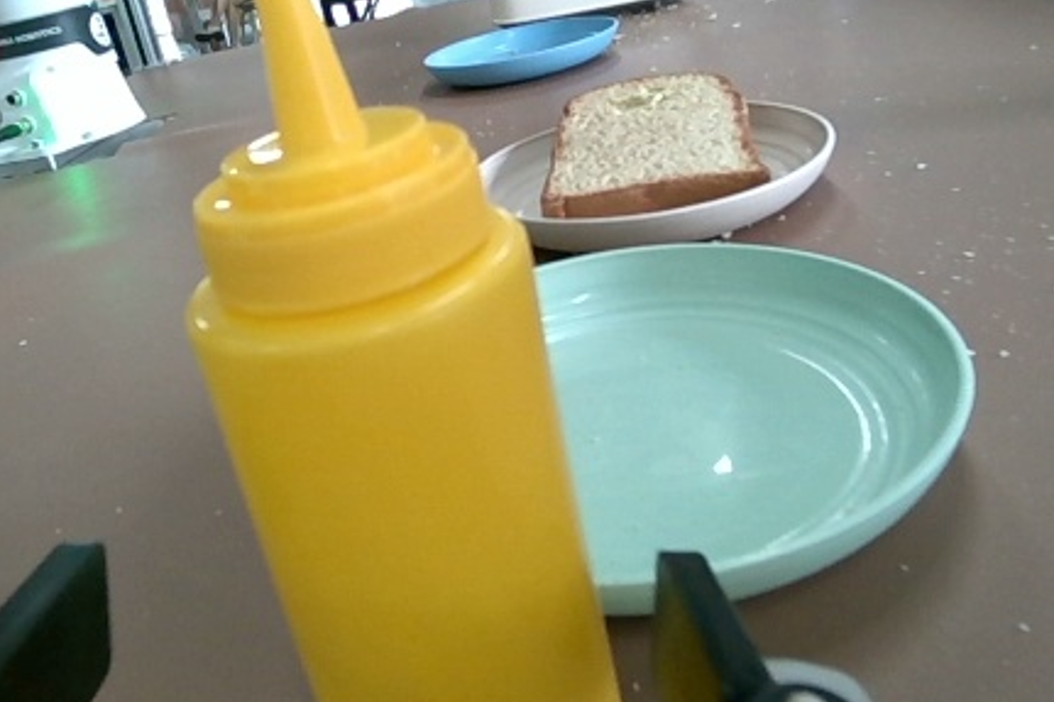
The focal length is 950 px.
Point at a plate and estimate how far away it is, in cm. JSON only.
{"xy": [766, 399], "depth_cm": 30.6}
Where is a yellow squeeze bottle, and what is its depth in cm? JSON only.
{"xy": [363, 319], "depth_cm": 11.0}
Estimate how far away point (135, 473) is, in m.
0.359
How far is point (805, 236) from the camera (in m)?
0.434
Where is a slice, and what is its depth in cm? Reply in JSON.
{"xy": [651, 143], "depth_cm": 51.9}
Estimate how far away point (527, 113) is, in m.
0.772
